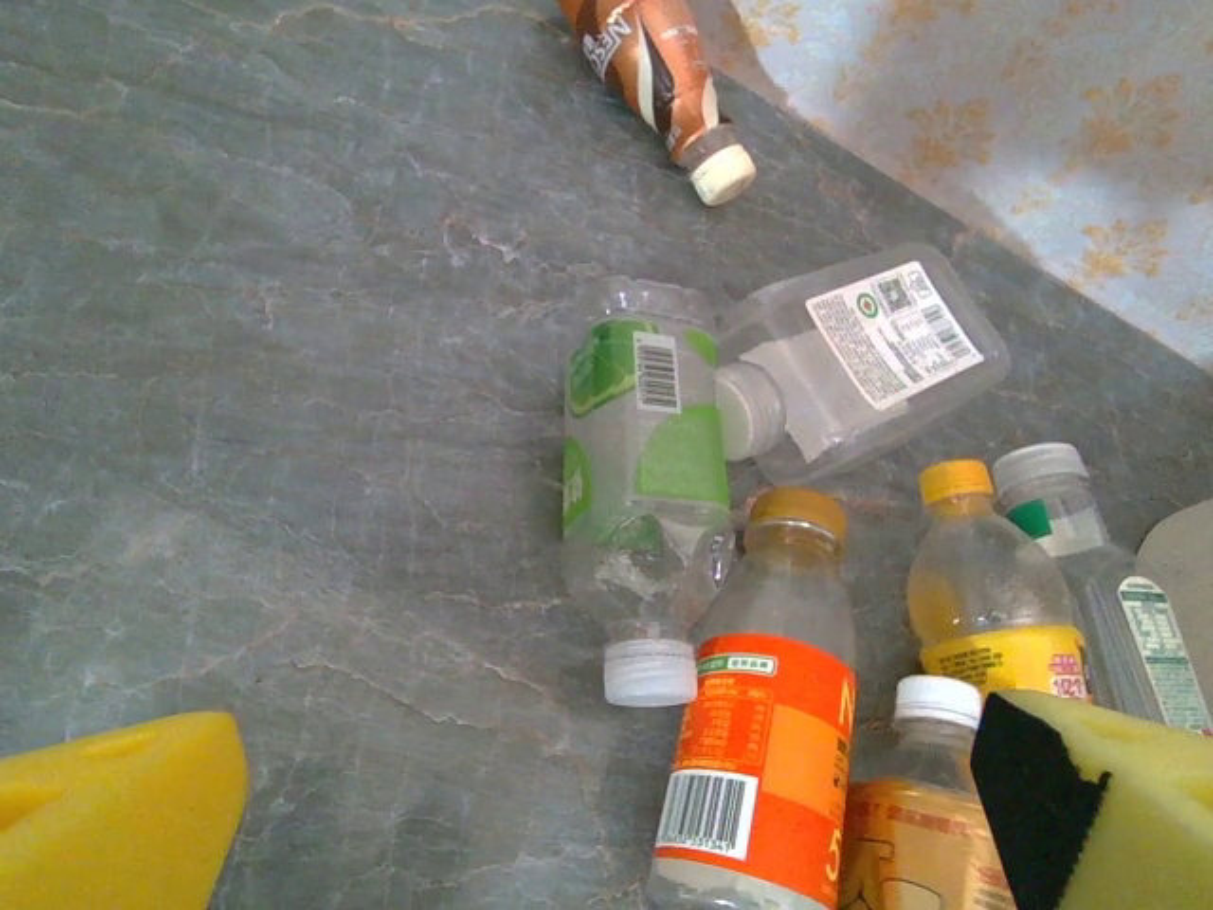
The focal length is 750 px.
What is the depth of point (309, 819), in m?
0.23
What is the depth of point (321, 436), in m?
0.28
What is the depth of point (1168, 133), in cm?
42.4
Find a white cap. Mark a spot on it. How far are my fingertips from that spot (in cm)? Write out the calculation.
Where the fingertips would meet: pixel (606, 732), depth ≈ 9.4 cm
White cap: pixel (651, 672), depth ≈ 24.9 cm
Ahead = object depth − fingertip depth = 24.9 − 9.4 = 15.5 cm
Right of the fingertips ≈ 1.7 cm
Down from the fingertips ≈ 3.7 cm
Distance = √(ahead² + right² + down²) = √(15.5² + 1.7² + 3.7²) = 16.0 cm
